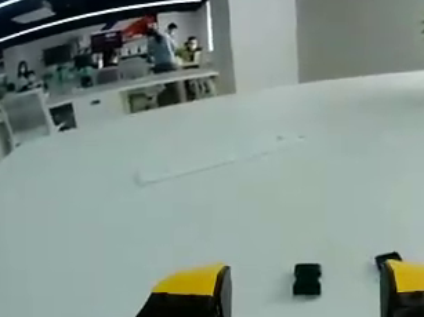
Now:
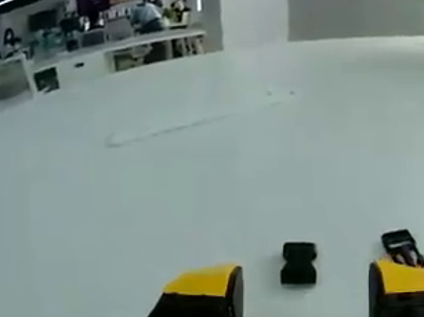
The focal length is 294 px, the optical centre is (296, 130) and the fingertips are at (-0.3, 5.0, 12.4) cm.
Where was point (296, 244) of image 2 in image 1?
[305, 265]
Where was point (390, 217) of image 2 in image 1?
[387, 243]
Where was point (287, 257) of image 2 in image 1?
[298, 275]
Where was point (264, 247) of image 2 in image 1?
[278, 268]
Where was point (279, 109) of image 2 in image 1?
[291, 149]
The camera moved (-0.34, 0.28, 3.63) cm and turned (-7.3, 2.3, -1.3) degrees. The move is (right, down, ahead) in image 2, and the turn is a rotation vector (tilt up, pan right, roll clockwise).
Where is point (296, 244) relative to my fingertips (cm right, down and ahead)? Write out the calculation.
Same point in image 1: (305, 265)
Lens distortion: too large to triangulate
Depth ≈ 15.6 cm
Right of the camera ≈ 0.0 cm
Down from the camera ≈ 6.4 cm
From the fingertips = (right, down, depth) - fingertips = (0.0, 6.4, 15.6) - (-0.3, 5.0, 12.4) = (0.3, 1.4, 3.2) cm
Would the fingertips close on that exact spot? no
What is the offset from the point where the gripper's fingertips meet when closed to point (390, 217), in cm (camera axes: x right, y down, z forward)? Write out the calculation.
Same point in image 1: (387, 243)
Lens distortion: too large to triangulate
Depth ≈ 18.5 cm
Right of the camera ≈ 6.3 cm
Down from the camera ≈ 5.8 cm
From the fingertips = (right, down, depth) - fingertips = (6.3, 5.8, 18.5) - (-0.3, 5.0, 12.4) = (6.6, 0.8, 6.1) cm
Would the fingertips close on that exact spot? no
